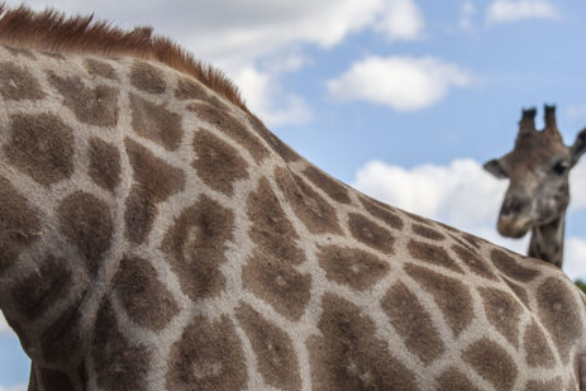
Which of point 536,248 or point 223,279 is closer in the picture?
point 223,279

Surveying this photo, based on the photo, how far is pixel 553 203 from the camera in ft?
25.0

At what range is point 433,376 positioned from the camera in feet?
11.9

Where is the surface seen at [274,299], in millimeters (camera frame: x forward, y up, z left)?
(3421, -266, 48)

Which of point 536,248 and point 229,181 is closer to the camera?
point 229,181

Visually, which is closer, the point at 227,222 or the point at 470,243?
the point at 227,222

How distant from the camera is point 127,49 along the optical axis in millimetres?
3846

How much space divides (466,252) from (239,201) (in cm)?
98

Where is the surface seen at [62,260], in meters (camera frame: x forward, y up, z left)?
(3.35, -0.16, 0.57)

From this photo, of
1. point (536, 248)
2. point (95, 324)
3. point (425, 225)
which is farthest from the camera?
point (536, 248)

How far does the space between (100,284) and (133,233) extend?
6.0 inches

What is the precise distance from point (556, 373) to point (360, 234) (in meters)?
0.76

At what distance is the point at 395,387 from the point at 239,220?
2.01 feet

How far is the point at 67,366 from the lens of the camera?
11.3 feet

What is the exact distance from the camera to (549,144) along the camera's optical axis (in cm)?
778

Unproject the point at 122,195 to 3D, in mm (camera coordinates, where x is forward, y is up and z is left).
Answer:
(3413, -2, 428)

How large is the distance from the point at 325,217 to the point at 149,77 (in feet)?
2.03

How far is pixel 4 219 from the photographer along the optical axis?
3.31 meters

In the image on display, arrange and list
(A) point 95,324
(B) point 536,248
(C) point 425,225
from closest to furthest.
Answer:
1. (A) point 95,324
2. (C) point 425,225
3. (B) point 536,248

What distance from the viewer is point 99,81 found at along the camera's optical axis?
3614mm

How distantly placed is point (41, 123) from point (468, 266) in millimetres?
1411

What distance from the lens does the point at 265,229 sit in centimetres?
353

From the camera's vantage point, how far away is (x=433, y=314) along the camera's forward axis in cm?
375
